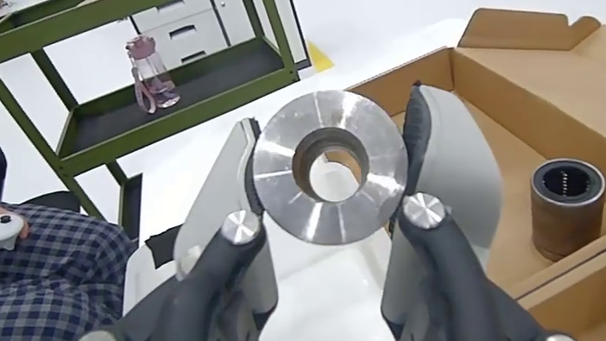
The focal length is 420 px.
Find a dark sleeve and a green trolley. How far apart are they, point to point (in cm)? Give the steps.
Dark sleeve: pixel (566, 209), depth ≈ 29.5 cm
Green trolley: pixel (205, 84), depth ≈ 128.6 cm
Gap in the image plane ≈ 61.6 cm
Depth gap = 128.6 − 29.5 = 99.1 cm
Straight-line distance = √(gap in the image plane² + depth gap²) = √(61.6² + 99.1²) = 116.7 cm
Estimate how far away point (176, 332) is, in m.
0.068
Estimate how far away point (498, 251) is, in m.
0.357
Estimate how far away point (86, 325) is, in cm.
58.2
